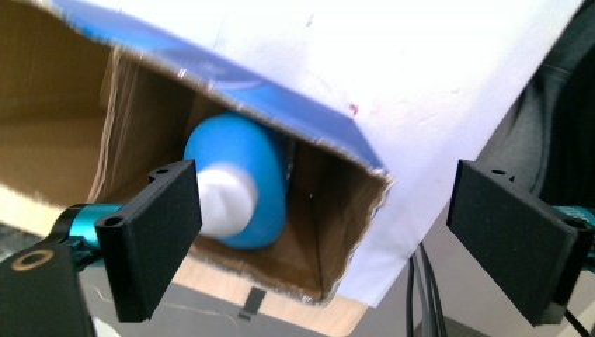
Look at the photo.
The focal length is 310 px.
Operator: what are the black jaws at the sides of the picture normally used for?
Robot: they're normally used for gripping and picking things up.
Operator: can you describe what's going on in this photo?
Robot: a gripper with two black jaws is reaching toward an open cardboard box that has a blue bottle with a white cap inside. the box has a white outer side with a blue strip along its edge. there are some dark cables and dark fabric off to the right.
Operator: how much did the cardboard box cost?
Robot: i can't tell what it cost from the photo.
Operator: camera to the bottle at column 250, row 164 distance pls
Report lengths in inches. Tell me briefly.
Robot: In this image, the depth of the bottle at column 250, row 164 is roughly 6.0 inches.
